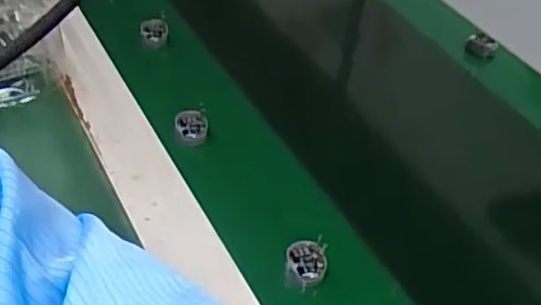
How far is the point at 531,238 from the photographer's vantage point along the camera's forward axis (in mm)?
1010

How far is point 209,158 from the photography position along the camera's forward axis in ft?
1.803

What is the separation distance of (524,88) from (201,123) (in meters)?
0.372

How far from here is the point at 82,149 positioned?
1.661ft

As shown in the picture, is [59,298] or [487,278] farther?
[487,278]

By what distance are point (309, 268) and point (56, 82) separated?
266 millimetres

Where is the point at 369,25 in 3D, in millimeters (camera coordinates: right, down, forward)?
(119, -153, 786)

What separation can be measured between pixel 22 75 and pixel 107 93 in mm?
70

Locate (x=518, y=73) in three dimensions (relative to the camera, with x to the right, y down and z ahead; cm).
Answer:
(25.7, -8.2, 68.0)

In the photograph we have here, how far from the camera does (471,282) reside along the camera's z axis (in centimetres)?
110.0

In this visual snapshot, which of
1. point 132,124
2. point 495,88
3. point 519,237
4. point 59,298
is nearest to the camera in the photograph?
point 59,298

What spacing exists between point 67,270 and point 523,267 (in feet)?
2.916

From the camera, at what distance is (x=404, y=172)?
101.1 cm

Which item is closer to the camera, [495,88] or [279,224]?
[279,224]

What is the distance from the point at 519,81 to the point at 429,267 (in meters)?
0.508

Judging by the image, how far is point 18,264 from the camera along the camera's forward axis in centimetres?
30.0

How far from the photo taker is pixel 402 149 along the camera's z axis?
0.971 m

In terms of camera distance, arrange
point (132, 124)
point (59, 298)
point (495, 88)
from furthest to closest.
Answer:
point (495, 88) > point (132, 124) > point (59, 298)

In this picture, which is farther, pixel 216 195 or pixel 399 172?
pixel 399 172

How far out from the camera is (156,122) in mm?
540

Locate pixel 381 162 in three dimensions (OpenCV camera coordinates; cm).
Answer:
(17.2, 1.6, 102.0)

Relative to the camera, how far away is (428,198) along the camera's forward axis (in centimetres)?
103.4
